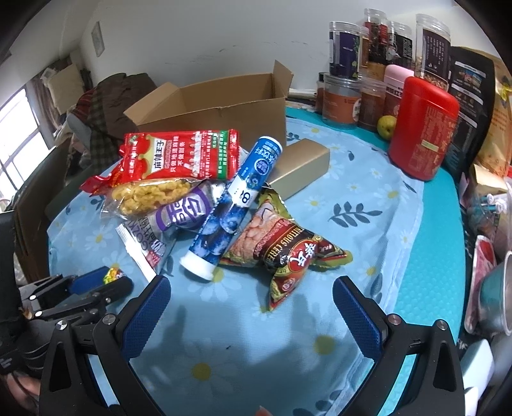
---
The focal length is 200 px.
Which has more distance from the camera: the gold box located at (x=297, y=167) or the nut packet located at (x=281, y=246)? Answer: The gold box is farther.
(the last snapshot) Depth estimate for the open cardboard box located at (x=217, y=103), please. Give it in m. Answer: 0.432 m or so.
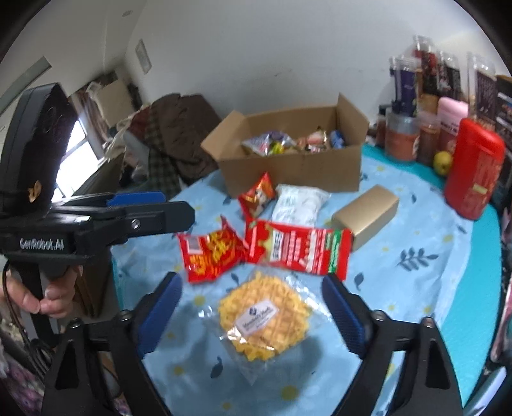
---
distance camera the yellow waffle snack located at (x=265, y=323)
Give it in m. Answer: Depth: 0.158 m.
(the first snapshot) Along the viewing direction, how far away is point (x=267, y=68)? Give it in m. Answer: I'd say 0.518 m.
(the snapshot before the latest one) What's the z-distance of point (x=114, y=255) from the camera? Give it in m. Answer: 0.193 m.
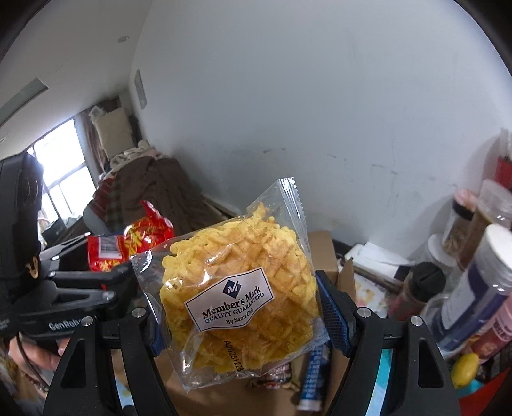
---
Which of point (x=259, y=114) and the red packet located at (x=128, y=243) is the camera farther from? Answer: It's point (x=259, y=114).
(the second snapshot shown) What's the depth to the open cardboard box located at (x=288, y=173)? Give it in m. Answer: Close to 0.294 m.
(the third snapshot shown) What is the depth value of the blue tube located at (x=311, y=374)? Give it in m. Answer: That's 0.175 m.
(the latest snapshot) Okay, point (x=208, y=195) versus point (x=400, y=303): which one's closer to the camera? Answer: Point (x=400, y=303), it seems.
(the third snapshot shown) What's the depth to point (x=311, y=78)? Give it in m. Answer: 0.299 m, roughly.
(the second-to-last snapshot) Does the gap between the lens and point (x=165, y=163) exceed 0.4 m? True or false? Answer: true
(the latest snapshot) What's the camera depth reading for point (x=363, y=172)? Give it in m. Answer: Point (x=363, y=172) sits about 0.324 m away.
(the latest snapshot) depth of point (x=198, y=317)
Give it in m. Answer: Close to 0.071 m.
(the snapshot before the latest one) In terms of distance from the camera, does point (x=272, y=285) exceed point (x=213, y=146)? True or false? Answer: false
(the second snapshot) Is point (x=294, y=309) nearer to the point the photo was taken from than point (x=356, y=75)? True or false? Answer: true
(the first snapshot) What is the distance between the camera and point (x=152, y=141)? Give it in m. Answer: About 0.183 m.
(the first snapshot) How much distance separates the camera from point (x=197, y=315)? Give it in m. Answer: Roughly 0.147 m from the viewpoint.
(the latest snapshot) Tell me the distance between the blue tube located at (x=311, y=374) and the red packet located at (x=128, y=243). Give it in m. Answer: ~0.251 m
